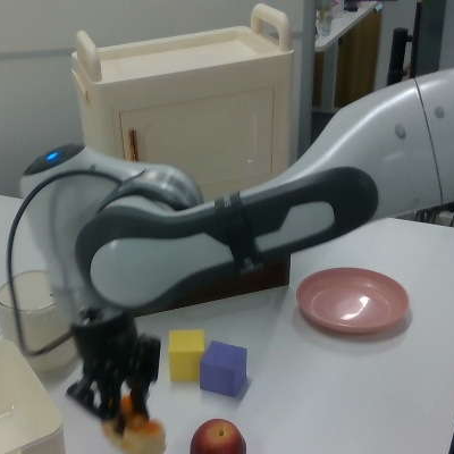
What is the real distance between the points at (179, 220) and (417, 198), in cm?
19.9
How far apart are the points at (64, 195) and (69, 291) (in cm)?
10.7
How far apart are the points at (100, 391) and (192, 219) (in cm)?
31.9
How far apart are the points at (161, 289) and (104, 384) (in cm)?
23.4
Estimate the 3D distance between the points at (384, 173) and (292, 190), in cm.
7.7
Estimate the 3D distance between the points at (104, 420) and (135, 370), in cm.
6.8
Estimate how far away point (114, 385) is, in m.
0.799
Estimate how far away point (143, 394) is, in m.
0.846
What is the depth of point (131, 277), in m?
0.591
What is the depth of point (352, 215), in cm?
56.2
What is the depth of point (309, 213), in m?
0.560
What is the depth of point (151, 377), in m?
0.849
